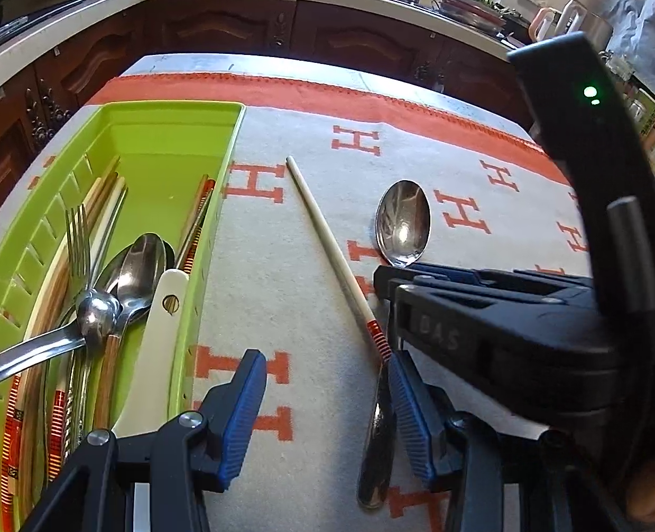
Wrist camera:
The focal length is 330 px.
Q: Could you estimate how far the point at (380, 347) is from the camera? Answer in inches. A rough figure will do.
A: 6
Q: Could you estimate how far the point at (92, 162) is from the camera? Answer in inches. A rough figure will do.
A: 7
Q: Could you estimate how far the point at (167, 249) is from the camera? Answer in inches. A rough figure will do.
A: 6
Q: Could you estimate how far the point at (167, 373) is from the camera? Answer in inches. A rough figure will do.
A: 4
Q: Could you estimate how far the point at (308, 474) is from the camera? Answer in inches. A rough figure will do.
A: 5
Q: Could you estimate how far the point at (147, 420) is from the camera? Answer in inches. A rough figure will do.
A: 4
